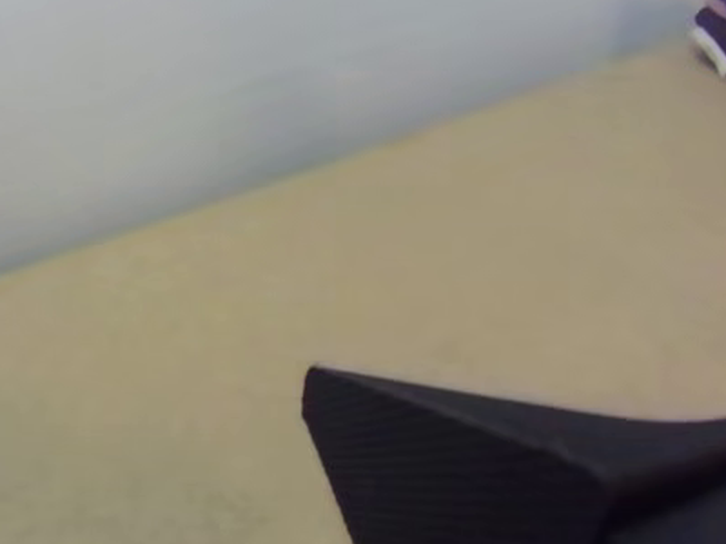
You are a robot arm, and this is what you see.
Operator: Could you figure out which of the point at [451, 11] and the point at [140, 252] is farther away?
A. the point at [451, 11]
B. the point at [140, 252]
Robot: A
Operator: I'd like the distance from the camera to the point at [69, 193].
A. 15 inches
B. 21 inches
Robot: B
Operator: What's the camera's distance to the point at [550, 15]?
A. 31 inches
B. 58 inches
C. 16 inches
Robot: A
Operator: Calculate the distance from the point at [140, 252] to the point at [71, 392].
A. 6 inches
B. 3 inches
C. 19 inches
D. 11 inches
Robot: A
Operator: With the point at [235, 2] as zero, what's the depth of the point at [345, 100]?
A. 6 inches
B. 4 inches
Robot: B
Operator: Find the depth of the point at [71, 392].
A. 18 inches
B. 45 inches
C. 28 inches
D. 12 inches
Robot: D
Operator: The point at [345, 100] is how far from the point at [69, 193]?
A. 12 inches
B. 18 inches
C. 42 inches
D. 28 inches
Robot: A
